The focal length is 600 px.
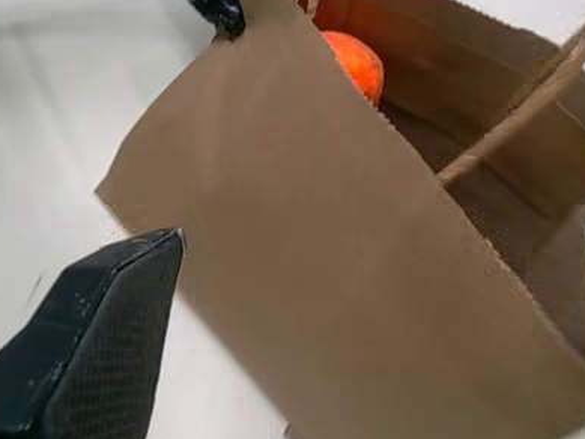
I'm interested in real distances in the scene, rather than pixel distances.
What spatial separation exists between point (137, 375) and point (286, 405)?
0.186 metres

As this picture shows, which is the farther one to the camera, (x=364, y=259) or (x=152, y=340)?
(x=364, y=259)

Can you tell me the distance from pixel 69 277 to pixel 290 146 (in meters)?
0.128

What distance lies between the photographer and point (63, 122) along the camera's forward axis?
34.7 cm

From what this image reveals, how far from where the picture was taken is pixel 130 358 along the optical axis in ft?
0.263

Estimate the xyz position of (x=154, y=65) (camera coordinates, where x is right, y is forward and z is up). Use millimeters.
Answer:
(-85, 366, 95)

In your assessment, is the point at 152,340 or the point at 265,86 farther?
the point at 265,86

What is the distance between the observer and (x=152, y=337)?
3.55 inches

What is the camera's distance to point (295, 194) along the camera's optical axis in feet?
0.661

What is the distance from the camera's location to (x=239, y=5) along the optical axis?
0.220 meters

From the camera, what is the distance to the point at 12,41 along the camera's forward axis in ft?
1.224

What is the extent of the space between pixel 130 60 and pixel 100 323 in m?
0.326

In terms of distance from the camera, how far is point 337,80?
0.599 ft

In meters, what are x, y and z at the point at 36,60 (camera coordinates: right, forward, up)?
(-0.156, 0.367, 0.097)

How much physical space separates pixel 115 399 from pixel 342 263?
0.124 meters

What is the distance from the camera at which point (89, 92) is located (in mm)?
357

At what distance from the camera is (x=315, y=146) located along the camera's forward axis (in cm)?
19.1

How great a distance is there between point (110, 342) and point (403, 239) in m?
0.109

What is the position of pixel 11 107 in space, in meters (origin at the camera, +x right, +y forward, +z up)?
(-0.163, 0.352, 0.066)

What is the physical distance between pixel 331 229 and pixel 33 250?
0.605 ft
